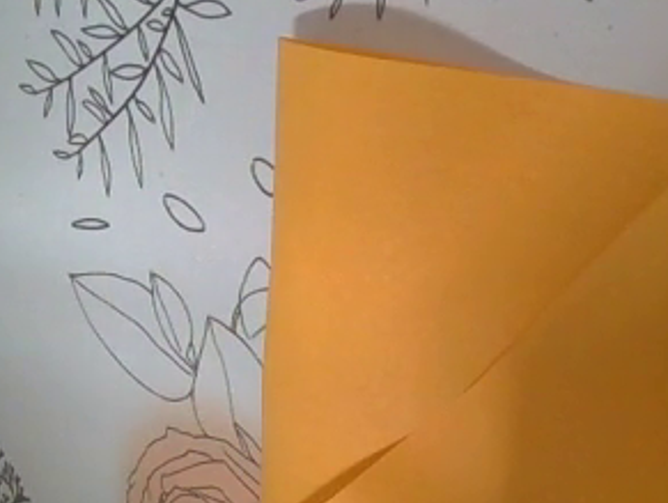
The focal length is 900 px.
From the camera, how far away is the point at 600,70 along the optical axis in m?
0.075

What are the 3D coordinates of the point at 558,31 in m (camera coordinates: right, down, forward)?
(0.019, -0.019, 0.077)

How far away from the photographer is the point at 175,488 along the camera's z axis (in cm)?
12.5

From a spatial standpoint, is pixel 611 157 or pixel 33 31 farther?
pixel 33 31

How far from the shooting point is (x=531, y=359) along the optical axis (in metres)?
0.081

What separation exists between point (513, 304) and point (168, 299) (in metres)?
0.051

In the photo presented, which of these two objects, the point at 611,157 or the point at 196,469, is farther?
the point at 196,469

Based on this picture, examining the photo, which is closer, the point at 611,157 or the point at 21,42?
the point at 611,157

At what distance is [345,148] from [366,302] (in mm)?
16

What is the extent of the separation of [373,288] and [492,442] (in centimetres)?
2.0

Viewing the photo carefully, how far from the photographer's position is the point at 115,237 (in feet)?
0.404

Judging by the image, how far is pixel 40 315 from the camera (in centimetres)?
13.8

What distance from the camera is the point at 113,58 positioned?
4.59 inches

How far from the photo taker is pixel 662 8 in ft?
0.231

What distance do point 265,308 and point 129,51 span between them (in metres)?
0.035

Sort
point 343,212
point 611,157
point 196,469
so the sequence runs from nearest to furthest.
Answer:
point 611,157
point 343,212
point 196,469

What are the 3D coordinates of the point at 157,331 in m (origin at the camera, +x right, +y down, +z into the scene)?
(-0.022, 0.011, 0.121)

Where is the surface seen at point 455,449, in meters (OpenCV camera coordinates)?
(0.012, 0.020, 0.089)

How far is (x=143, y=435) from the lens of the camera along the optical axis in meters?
0.128

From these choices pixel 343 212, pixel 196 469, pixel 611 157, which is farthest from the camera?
pixel 196 469

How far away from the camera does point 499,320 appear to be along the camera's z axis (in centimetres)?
8.4

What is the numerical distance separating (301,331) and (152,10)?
0.136 ft
